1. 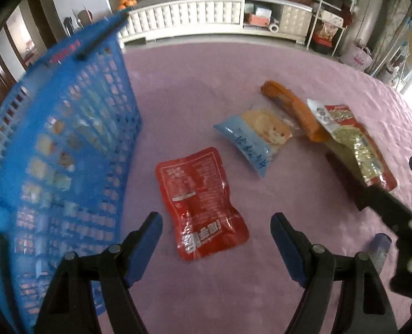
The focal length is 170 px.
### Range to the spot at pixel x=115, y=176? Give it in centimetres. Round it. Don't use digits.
fourteen centimetres

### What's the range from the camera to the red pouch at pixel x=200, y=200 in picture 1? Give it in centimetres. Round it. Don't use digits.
fourteen centimetres

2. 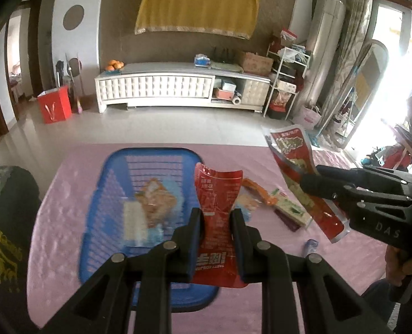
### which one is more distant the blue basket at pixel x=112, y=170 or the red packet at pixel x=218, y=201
the blue basket

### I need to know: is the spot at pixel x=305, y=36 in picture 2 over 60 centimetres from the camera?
yes

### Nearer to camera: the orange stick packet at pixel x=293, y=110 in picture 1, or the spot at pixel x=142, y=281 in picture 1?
the spot at pixel x=142, y=281 in picture 1

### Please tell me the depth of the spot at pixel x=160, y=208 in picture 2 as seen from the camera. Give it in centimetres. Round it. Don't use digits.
thirty centimetres

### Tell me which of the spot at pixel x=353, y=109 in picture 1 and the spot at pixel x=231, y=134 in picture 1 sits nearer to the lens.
the spot at pixel x=231, y=134 in picture 1

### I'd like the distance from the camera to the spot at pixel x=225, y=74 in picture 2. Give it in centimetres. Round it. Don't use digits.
one hundred forty centimetres

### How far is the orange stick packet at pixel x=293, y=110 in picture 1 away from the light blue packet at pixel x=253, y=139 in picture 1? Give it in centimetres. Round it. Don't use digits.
seven centimetres

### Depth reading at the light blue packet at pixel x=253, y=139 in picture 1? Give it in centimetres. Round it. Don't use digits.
fourteen centimetres

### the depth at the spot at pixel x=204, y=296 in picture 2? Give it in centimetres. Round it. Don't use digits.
fifteen centimetres

